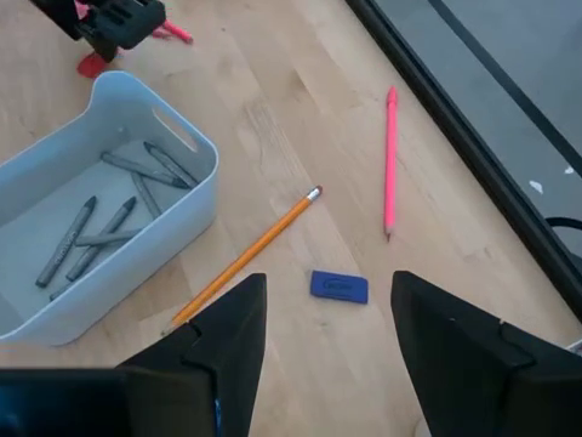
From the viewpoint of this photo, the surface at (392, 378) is 30.7 cm away.
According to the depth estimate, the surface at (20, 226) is 33.4 cm from the camera.
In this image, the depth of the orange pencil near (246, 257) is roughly 33.7 cm.
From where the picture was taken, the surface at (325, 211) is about 36.8 cm away.
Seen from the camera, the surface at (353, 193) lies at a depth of 37.9 cm.
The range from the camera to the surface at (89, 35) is 35.7 cm.
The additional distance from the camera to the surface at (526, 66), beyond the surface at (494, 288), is 138.7 cm.
